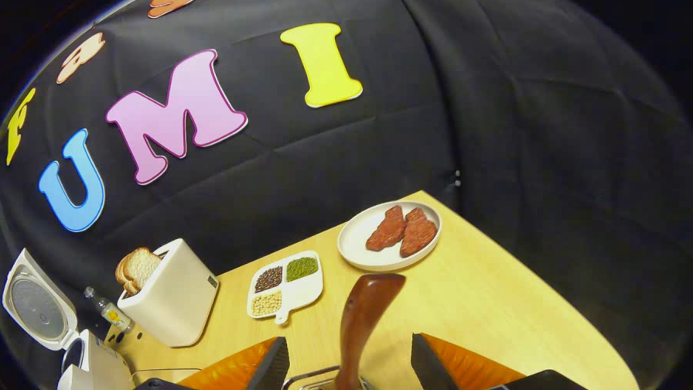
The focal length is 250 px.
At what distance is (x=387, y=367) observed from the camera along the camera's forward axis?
0.702ft

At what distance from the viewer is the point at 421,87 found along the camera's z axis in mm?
688

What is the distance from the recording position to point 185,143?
53.2 centimetres

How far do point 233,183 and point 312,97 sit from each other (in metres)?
0.328

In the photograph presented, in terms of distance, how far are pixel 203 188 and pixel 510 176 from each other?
880mm

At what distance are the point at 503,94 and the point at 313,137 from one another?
22.01 inches

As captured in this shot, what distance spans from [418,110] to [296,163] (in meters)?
0.411

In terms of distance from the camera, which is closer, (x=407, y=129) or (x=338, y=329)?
(x=338, y=329)

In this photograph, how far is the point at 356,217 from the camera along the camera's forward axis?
0.532 metres

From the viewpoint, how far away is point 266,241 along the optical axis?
0.670m

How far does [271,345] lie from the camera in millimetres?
111

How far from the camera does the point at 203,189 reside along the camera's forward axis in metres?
0.577

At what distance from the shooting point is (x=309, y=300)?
0.361m

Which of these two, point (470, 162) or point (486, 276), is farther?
point (470, 162)

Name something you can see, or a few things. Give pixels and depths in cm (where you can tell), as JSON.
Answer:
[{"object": "wooden table", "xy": [507, 311], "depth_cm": 22.4}, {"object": "wooden spoon", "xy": [360, 334]}, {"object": "white toaster", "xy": [171, 303], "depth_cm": 32.3}, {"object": "rice cooker", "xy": [82, 381]}]

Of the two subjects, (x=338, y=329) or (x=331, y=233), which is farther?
(x=331, y=233)

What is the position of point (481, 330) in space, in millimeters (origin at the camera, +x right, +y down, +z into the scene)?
(161, 171, 217)

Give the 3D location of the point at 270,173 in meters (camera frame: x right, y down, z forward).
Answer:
(-0.198, -0.067, 0.627)
